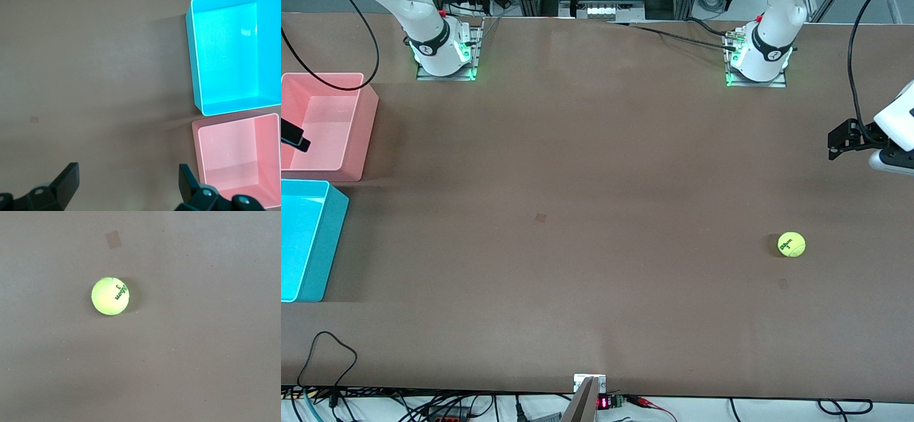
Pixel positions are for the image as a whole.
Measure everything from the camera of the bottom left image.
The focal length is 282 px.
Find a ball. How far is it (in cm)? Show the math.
Location: (110, 298)
Opposite edges: (91, 296), (129, 296)
Size in the image = 129 - 91 = 38 px
Actual size: about 6.8 cm
Distance = focal length * actual size / size in the image = 282 * 6.8 / 38 = 50.5 cm
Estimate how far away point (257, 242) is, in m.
0.52
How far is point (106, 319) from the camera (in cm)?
55.4
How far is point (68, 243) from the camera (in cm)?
53.4
